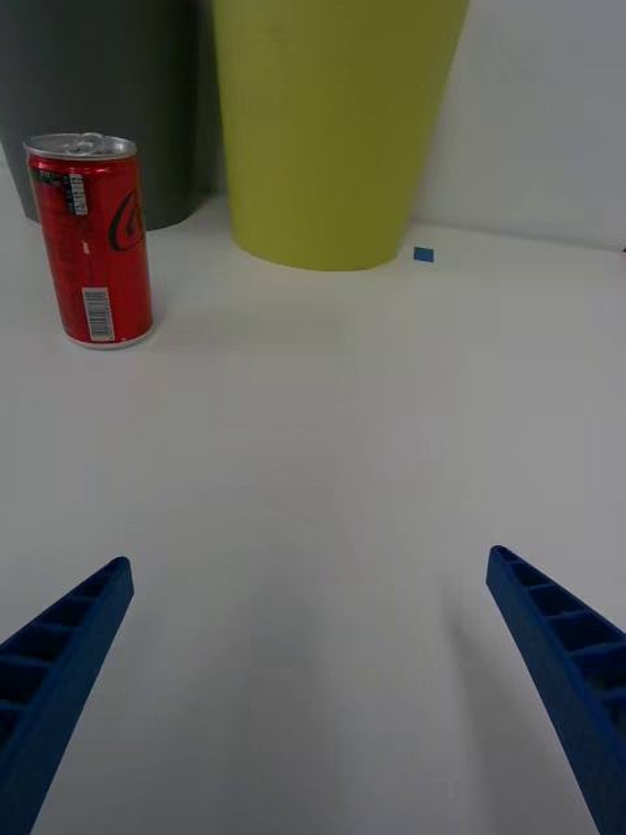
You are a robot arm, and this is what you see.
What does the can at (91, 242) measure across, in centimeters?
roughly 5.0 cm
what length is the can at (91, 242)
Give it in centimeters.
roughly 11.0 cm
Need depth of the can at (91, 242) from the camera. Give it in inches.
roughly 10.0 in
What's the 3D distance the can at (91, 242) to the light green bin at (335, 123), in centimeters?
roughly 19.8 cm
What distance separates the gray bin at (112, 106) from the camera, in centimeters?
roughly 38.9 cm
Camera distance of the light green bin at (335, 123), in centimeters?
roughly 35.2 cm
